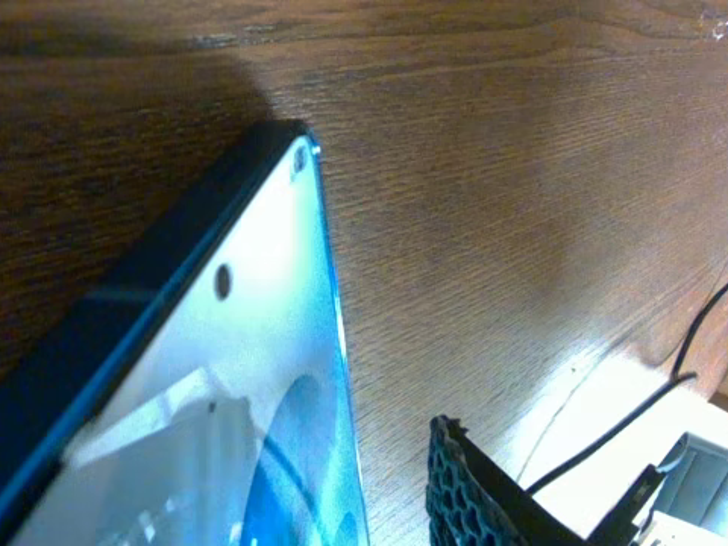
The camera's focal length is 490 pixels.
Input: Give me the range from the camera to the point at (366,85). Answer in mm.
Output: 88 mm
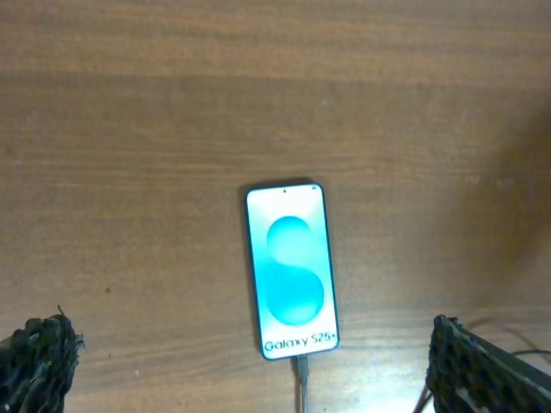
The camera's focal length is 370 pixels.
Input: Give me the range from the camera to the point at (296,337). Answer in mm.
Output: 347 mm
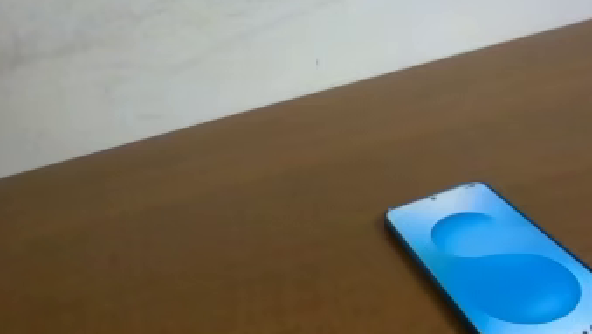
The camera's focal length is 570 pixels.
Input: Give me the range from the camera to the point at (75,303). Answer in mm.
Output: 392 mm
